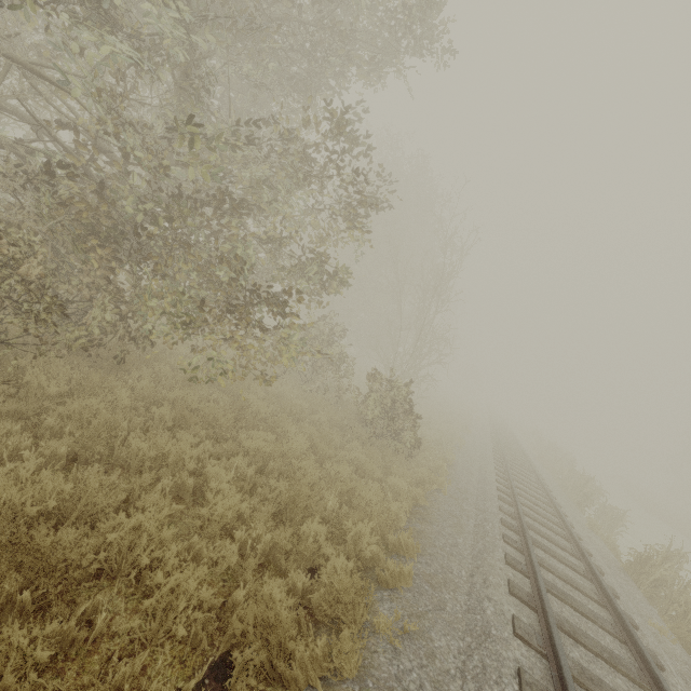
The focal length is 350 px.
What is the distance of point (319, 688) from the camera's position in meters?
3.09

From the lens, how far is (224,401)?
840cm

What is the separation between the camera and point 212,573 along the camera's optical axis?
4.12m

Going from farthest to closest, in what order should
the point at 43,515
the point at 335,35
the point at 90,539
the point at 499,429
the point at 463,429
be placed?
the point at 499,429
the point at 463,429
the point at 335,35
the point at 43,515
the point at 90,539

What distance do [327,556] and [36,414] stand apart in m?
4.95

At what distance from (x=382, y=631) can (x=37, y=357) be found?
6431mm

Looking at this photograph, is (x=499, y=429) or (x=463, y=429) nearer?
(x=463, y=429)

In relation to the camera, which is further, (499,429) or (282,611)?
(499,429)

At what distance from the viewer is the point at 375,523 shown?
5.75 meters

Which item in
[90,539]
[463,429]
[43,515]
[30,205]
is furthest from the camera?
[463,429]

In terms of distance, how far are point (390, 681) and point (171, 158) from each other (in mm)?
10378

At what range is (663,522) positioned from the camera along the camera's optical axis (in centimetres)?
2908

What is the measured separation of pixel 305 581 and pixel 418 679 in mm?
1597

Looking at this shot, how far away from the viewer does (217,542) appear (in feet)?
14.2

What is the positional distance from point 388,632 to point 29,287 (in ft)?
23.0

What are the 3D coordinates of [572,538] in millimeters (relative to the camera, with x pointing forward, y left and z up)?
(9383, -6172, -5234)

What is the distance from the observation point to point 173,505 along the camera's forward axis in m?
4.41

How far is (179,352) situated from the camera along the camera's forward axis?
10.2m

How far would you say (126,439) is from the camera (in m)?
5.43

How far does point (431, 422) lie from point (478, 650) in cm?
1434

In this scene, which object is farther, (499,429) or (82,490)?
(499,429)

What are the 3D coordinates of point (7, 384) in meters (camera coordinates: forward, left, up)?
(5.01, 4.91, -0.57)

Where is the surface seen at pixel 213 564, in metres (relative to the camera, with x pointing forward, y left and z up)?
(4.25, 1.63, -2.69)
